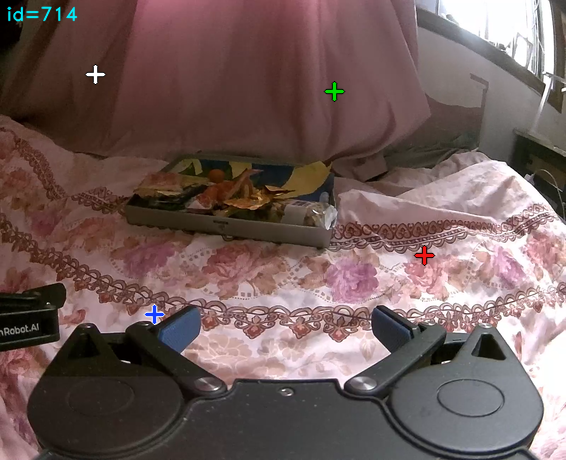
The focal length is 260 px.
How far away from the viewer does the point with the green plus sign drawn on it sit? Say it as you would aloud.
Fifty-six centimetres
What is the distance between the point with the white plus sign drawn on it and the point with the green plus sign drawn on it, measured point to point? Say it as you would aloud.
Seventy-nine centimetres
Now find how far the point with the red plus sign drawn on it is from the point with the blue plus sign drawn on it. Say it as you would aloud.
Forty-one centimetres
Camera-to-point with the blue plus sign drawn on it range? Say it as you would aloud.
Twenty-seven centimetres
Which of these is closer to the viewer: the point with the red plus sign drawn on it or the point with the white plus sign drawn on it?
The point with the red plus sign drawn on it
